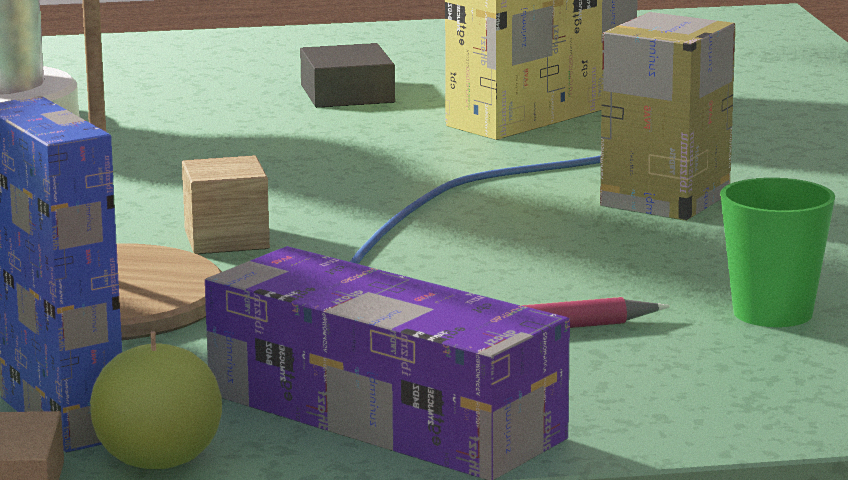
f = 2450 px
Prompt: Tell me if the spot at 1,231 is farther away than the box at 666,114. Yes or no?
Response: No.

Prompt: How far into the scene is the cup at 775,247, counting from the camera, in m? A rough figure will do. Digits only.
Response: 1.5

Prompt: If you measured from the camera, would the spot at 122,123 or the spot at 127,371 be closer?
Response: spot at 127,371

Prompt: Give me the range from the camera to the spot at 433,345. In m, please. A rough figure will do. Digits only.
Response: 1.3

Prompt: Relative to the camera, is the spot at 554,93 farther off than the spot at 642,1? Yes or no?
Response: No.

Prompt: Guess how far the spot at 131,265 is from the lens. In m, please. A rough figure will do. Digits only.
Response: 1.6

